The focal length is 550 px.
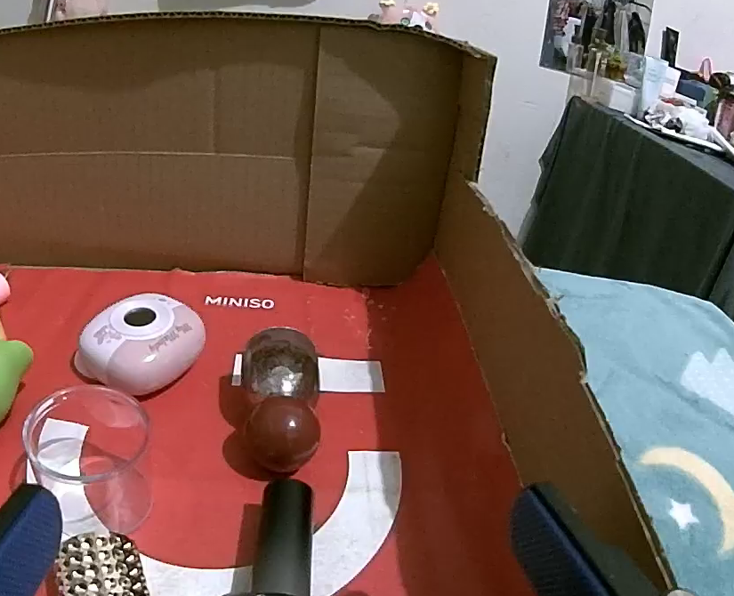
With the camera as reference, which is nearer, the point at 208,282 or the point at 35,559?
the point at 35,559

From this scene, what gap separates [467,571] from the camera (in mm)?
151

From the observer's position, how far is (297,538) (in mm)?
142

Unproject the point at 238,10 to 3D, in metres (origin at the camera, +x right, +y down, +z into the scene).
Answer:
(-0.258, -0.637, 1.055)

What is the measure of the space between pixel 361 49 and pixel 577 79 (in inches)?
46.59

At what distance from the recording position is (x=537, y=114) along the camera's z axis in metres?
1.25

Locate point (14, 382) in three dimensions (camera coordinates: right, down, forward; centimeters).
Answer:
(-12.7, 3.0, 16.7)

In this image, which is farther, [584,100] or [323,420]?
[584,100]

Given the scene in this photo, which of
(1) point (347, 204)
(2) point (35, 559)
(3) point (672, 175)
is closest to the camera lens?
(2) point (35, 559)

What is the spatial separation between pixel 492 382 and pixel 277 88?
0.527 ft

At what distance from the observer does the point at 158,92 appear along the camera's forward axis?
233 millimetres

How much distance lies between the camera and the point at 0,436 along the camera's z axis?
16.4cm

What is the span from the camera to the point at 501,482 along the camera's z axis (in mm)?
163

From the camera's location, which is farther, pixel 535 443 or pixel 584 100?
pixel 584 100

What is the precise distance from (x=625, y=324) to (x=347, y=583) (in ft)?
0.84

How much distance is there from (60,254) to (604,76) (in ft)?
4.13

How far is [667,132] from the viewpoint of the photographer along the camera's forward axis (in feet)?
3.16

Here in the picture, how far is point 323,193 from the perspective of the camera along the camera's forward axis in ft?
0.87

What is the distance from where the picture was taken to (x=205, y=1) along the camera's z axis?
1035 millimetres

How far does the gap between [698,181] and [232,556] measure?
0.89 metres

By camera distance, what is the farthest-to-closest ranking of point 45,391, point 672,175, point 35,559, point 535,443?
point 672,175, point 45,391, point 535,443, point 35,559

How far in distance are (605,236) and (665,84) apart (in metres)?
0.43

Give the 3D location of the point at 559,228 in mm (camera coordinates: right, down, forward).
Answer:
(466, -170, 1253)
